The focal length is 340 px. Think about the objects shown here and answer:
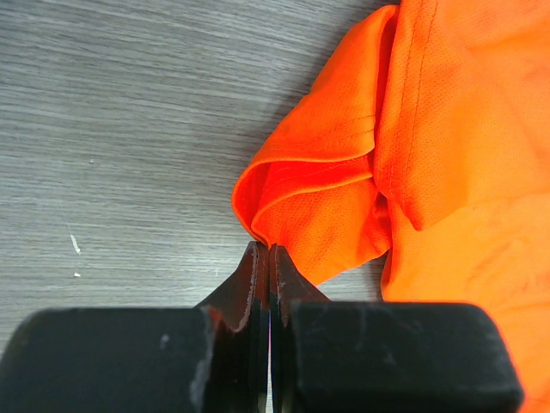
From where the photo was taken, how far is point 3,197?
161mm

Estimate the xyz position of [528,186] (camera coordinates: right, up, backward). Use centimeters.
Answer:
(15.1, 1.3, -20.0)

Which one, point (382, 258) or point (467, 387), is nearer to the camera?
point (467, 387)

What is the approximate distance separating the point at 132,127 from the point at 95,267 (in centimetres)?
7.8

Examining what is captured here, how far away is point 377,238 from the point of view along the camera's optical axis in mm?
191

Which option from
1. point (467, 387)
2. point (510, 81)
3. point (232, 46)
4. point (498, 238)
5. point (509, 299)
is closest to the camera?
point (467, 387)

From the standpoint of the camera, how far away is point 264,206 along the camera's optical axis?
152mm

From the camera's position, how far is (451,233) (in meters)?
0.206

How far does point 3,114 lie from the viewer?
0.152 m

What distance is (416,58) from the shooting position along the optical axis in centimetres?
15.4

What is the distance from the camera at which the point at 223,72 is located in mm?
169

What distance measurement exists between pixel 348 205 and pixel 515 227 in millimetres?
141

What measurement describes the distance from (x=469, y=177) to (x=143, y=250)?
17.5 centimetres

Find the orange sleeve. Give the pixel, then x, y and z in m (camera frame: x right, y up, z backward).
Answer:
(326,190), at (0.025, 0.009, -0.167)

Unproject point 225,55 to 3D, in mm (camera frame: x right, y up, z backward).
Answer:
(-25, 76, -167)

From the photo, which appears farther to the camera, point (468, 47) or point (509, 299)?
point (509, 299)

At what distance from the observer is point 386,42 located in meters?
0.161

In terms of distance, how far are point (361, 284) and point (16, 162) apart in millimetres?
208
